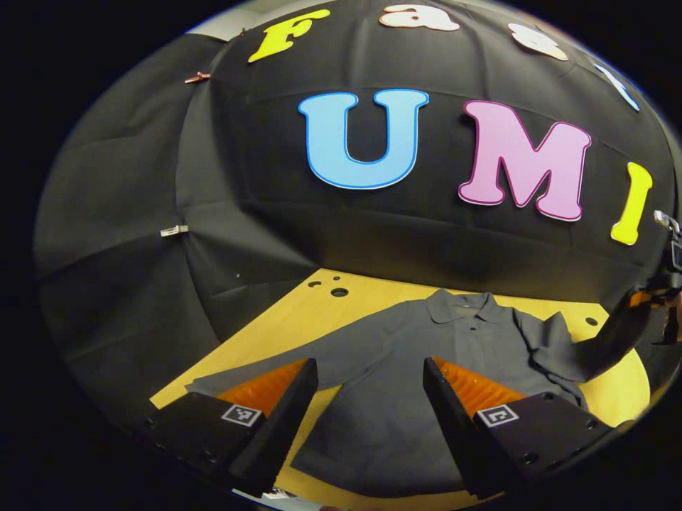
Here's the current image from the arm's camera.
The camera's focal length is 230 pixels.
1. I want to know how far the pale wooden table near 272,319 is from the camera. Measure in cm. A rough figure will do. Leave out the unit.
54
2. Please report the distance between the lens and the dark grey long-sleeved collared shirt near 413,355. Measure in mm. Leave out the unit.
400
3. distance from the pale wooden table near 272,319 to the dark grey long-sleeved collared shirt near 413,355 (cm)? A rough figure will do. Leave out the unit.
35
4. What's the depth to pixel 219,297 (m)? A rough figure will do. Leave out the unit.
0.72
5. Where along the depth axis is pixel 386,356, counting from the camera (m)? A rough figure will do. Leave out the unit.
0.41
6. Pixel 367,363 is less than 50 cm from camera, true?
Yes.
